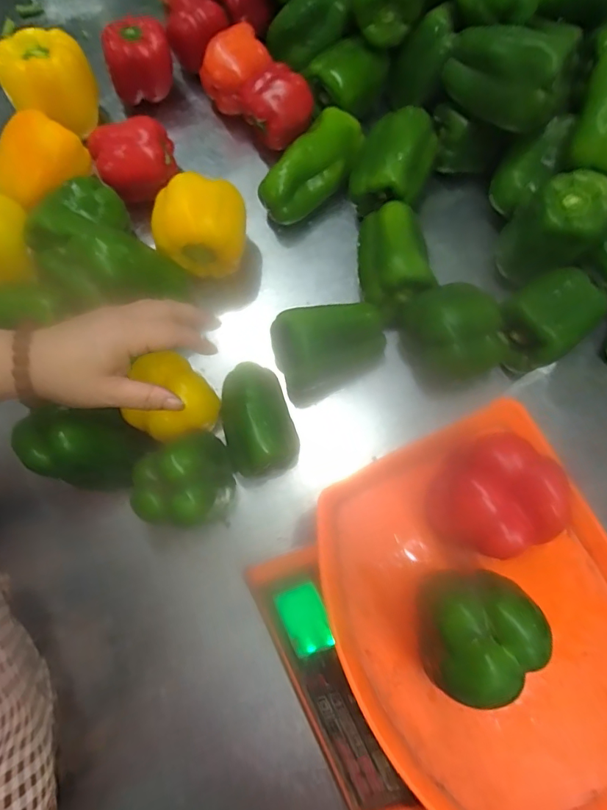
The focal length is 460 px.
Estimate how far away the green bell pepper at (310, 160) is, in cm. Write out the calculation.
Edge pixels: (358, 121), (268, 217)
True span ~ 15.2 cm
Span in the image = sqrt((358 - 268)**2 + (217 - 121)**2) = 132 px
Depth = focal length * true span / span in the image = 460 * 15.2 / 132 = 53.0 cm
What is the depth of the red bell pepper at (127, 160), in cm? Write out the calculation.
Edge pixels: (120, 121), (152, 203)
True span ~ 10.3 cm
Span in the image = sqrt((152 - 120)**2 + (203 - 121)**2) = 88 px
Depth = focal length * true span / span in the image = 460 * 10.3 / 88 = 53.8 cm
